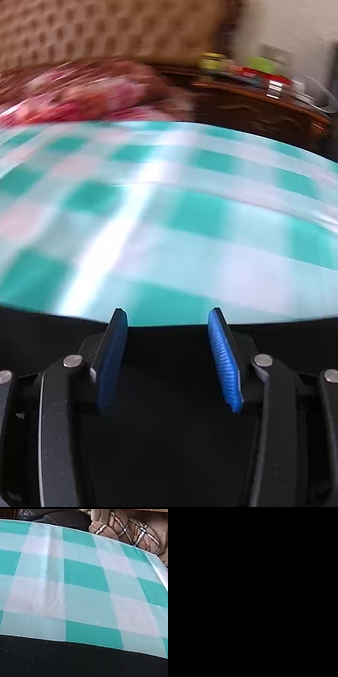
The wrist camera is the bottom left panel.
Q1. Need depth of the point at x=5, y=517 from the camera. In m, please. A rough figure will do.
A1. 0.84m

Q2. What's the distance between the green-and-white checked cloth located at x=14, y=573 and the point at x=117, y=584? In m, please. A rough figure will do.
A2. 0.13m

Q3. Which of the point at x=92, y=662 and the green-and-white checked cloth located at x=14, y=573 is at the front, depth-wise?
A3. the point at x=92, y=662

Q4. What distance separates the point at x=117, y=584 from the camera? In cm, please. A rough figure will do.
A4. 26cm

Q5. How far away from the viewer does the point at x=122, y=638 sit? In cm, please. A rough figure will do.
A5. 19cm

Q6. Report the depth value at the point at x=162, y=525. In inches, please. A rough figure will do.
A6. 23in

